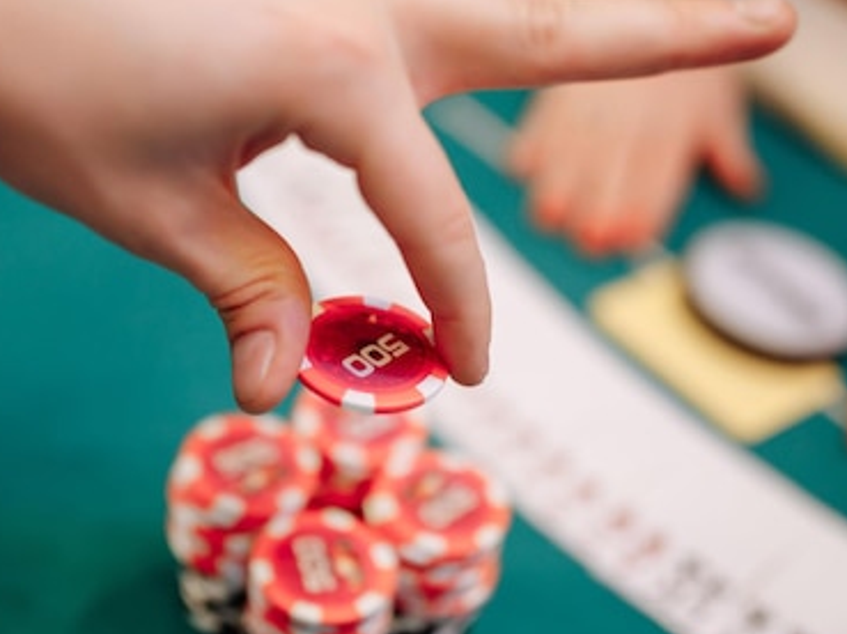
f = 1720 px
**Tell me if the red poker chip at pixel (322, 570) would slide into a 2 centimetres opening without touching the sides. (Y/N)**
N.

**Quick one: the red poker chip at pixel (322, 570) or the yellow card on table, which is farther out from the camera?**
The yellow card on table is further away.

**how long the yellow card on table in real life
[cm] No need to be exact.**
around 8 centimetres

